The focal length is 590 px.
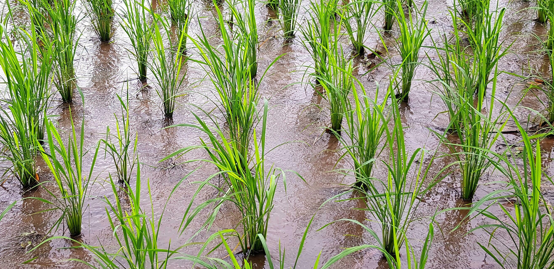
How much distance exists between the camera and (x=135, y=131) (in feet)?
9.01

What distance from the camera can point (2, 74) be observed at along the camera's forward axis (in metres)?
3.20

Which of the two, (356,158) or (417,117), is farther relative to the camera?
(417,117)

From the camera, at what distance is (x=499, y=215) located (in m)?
2.30

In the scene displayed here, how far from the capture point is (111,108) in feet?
9.64

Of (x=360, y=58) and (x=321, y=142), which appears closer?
(x=321, y=142)

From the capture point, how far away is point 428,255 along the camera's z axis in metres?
2.12

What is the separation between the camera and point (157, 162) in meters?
2.59

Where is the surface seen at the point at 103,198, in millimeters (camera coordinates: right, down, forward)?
(-700, 261, 2343)

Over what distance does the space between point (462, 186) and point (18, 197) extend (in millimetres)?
1787

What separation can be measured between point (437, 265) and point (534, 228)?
40 cm

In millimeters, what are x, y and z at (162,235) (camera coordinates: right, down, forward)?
(-433, 382, 2210)

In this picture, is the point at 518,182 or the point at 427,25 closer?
the point at 518,182

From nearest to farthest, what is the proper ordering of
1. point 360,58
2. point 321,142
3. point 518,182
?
1. point 518,182
2. point 321,142
3. point 360,58

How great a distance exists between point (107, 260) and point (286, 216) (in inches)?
31.2

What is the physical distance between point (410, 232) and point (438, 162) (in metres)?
0.47

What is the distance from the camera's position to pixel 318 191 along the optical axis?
8.01 feet

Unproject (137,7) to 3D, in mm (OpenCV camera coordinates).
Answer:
(-871, -796, 3615)

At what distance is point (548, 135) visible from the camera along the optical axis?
268 cm

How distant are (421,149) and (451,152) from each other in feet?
0.46

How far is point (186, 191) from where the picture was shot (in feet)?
7.99

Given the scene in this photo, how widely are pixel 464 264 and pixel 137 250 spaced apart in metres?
1.12

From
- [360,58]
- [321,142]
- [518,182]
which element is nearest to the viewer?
[518,182]
